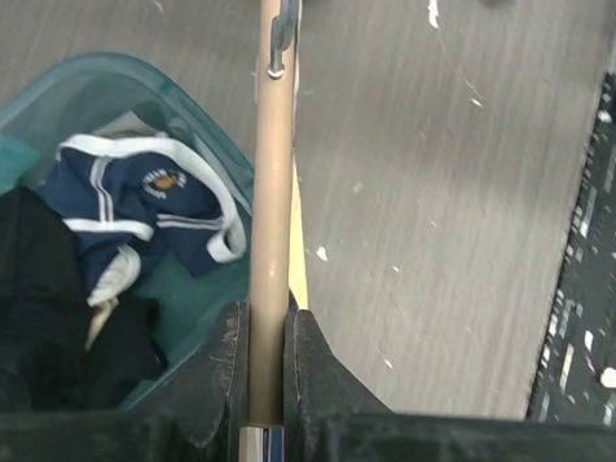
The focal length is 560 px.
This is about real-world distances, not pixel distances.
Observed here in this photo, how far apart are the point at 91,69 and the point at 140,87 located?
0.129ft

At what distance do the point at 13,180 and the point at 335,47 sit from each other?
11.89 inches

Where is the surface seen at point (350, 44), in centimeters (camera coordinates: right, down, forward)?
(3.6, -16.4, 50.4)

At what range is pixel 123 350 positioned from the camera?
40.1cm

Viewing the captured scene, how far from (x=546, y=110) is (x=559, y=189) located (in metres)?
0.068

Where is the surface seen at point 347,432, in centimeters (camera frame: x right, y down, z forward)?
(0.2, 1.2, 3.3)

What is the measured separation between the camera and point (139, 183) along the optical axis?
1.446ft

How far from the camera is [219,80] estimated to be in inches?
19.79

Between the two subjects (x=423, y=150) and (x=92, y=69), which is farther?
(x=423, y=150)

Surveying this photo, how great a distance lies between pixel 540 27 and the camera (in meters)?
0.500

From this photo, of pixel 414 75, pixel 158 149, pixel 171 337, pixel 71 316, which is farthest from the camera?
pixel 414 75

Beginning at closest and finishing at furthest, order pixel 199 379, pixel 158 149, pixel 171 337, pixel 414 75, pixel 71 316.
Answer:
pixel 199 379
pixel 71 316
pixel 158 149
pixel 171 337
pixel 414 75

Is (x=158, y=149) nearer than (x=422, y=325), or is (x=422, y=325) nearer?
(x=158, y=149)

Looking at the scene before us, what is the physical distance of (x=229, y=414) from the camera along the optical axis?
0.258ft

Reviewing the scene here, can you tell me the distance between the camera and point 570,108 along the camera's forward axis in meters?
0.490

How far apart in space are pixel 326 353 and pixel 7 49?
535 millimetres

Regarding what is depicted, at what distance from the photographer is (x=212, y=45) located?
507mm

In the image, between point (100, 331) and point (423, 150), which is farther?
point (423, 150)

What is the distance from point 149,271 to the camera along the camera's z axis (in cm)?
47.5

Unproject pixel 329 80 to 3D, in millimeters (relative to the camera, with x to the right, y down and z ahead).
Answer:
(17, -132, 500)

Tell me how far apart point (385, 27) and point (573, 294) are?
0.277 m

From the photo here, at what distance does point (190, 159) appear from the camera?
448 millimetres

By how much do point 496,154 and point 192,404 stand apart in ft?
1.481
